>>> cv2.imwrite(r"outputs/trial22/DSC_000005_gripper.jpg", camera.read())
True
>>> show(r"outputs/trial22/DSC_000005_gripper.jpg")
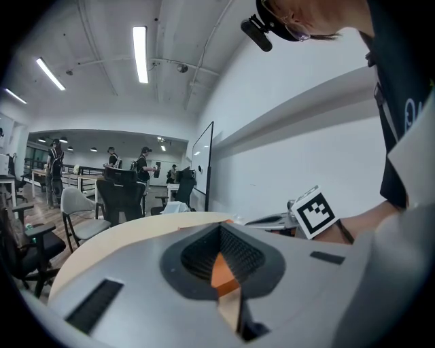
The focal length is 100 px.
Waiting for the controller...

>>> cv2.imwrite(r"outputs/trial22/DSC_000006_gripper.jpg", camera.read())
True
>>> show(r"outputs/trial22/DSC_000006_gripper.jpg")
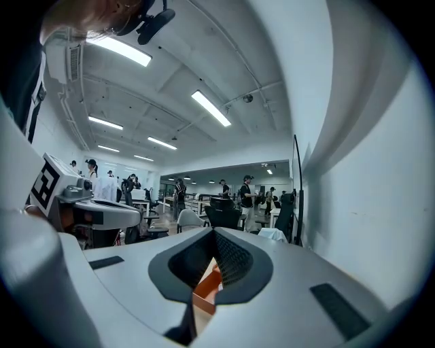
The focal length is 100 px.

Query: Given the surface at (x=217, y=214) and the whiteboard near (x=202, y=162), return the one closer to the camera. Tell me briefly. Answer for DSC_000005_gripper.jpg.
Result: The surface at (x=217, y=214), it seems.
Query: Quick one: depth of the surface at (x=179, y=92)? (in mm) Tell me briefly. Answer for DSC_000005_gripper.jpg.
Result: Close to 2263 mm.
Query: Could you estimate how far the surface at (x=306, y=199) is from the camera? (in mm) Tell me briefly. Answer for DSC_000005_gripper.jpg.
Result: Maybe 133 mm.
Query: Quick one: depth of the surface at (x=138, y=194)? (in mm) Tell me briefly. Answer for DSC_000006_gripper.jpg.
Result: It's 2135 mm away.
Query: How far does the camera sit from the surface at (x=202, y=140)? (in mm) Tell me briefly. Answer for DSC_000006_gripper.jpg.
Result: Maybe 4543 mm.
